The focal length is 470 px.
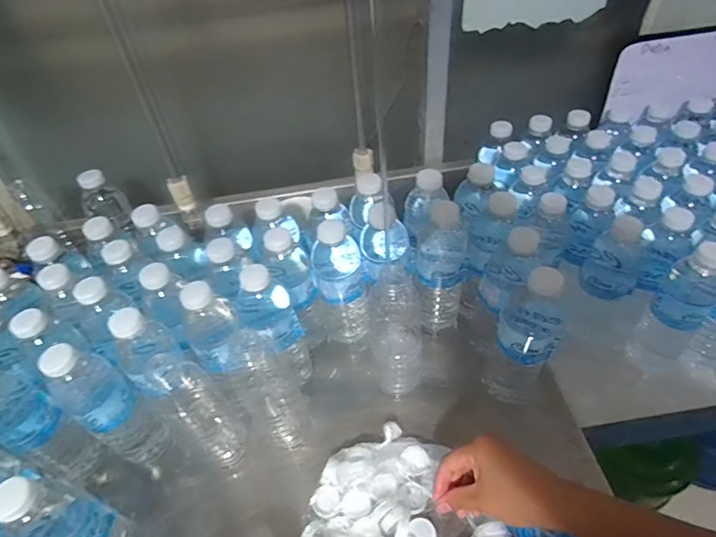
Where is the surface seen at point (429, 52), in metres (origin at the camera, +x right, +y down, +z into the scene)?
(0.101, -0.305, 0.660)

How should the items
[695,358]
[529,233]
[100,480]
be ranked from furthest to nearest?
[695,358]
[100,480]
[529,233]

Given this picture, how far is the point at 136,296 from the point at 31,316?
0.103 metres

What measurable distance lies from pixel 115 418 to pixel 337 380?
275 millimetres

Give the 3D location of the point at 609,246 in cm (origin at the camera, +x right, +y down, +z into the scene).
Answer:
(32.2, -2.9, 59.9)

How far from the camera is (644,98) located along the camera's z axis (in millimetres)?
716

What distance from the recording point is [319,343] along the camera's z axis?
0.672 metres

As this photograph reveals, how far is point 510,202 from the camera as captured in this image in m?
0.537

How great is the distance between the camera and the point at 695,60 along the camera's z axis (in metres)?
0.693

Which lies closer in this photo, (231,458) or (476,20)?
(231,458)

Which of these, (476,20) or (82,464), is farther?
(476,20)

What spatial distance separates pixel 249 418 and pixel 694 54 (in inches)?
31.87

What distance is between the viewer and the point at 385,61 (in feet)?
2.227

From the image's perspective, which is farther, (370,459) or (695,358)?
(695,358)

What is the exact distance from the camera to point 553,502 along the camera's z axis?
1.289 feet

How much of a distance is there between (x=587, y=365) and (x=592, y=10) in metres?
0.493

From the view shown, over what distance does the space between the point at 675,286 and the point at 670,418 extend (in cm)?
17.7

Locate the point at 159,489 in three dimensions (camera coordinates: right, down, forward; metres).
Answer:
(-0.232, 0.259, 0.548)

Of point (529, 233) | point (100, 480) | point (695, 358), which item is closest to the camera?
point (529, 233)

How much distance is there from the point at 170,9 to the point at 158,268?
56.4cm

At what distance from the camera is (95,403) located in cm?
47.3

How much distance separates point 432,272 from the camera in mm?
574

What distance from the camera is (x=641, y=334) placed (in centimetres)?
63.5
